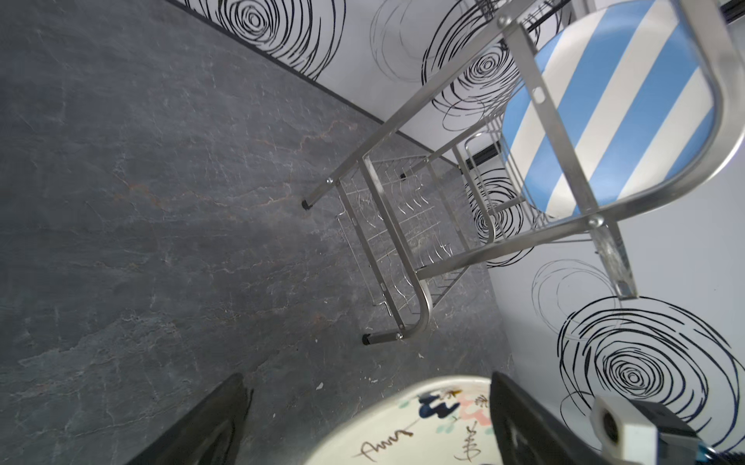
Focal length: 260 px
How much must you move, and which ways, to put your fingers on the blue-cream striped plate seen at x=604, y=112? Answer in cm.
Answer:
Right 25.4 centimetres, up 7.3 centimetres, forward 23.9 centimetres.
Relative to my gripper, is the steel dish rack seen at x=402, y=249 on the left or the right?
Answer:
Right.
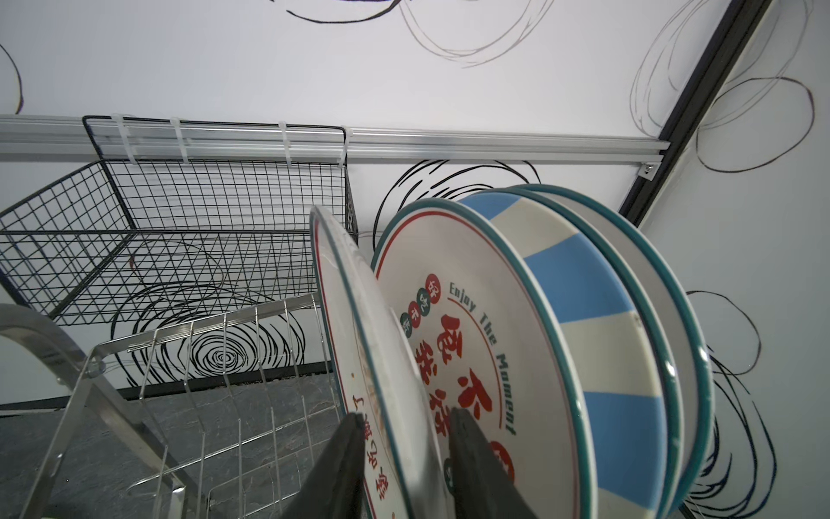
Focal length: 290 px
Relative to my gripper, is the dish rack seen at x=126, y=422 on the left or the right?
Answer:
Left.
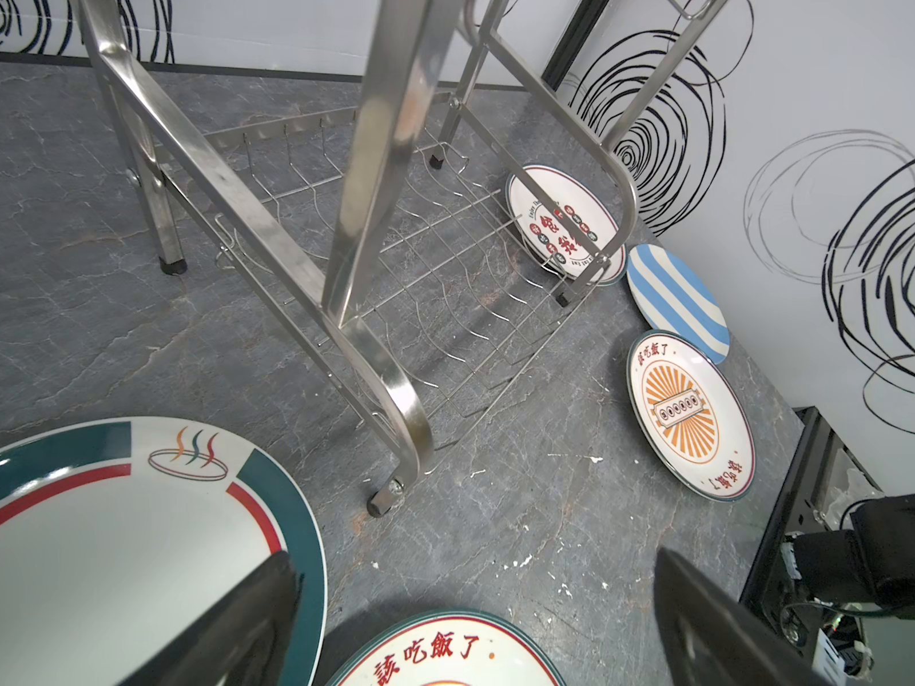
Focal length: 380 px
Relative to my gripper, is the green-banded plate seen at x=110, y=535 on the left or the right?
Answer:
Left.
